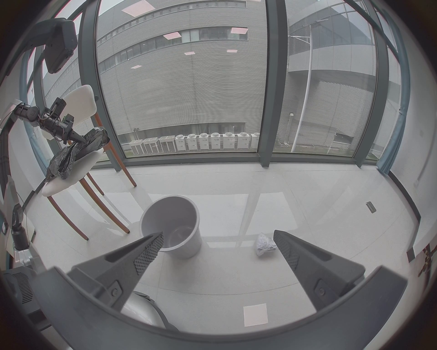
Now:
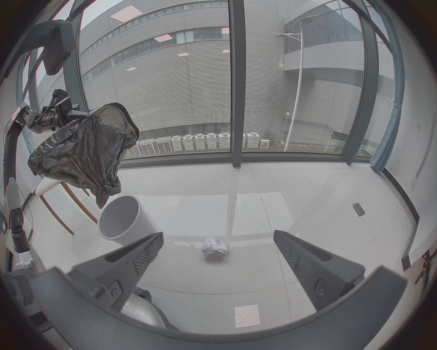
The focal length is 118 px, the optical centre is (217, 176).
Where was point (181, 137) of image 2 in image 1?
[185, 136]
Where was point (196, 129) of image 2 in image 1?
[200, 129]
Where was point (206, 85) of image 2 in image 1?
[212, 84]
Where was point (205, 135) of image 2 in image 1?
[209, 135]
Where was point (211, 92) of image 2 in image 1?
[216, 91]
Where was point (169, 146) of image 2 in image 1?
[172, 145]
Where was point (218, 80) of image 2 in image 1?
[224, 80]
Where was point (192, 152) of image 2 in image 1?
[196, 151]
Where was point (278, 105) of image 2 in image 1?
[282, 106]
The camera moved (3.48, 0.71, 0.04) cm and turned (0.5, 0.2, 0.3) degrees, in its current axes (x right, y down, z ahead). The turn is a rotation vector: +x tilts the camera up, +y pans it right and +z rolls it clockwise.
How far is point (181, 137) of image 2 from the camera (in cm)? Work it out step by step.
Match in image 1: (185, 136)
Lens distortion: small
Without the rotation = (185, 136) rotated by (-0.5, -0.2, -0.3) degrees = (184, 137)
Shift in x = 184 − 181 = 3 px, too small to triangulate
Estimated depth ≈ 99.5 cm
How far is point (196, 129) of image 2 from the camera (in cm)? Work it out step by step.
Match in image 1: (200, 129)
Lens distortion: small
Without the rotation = (200, 129) rotated by (-0.5, -0.2, -0.3) degrees = (199, 130)
Shift in x = 199 − 196 = 3 px, too small to triangulate
Estimated depth ≈ 95.3 cm
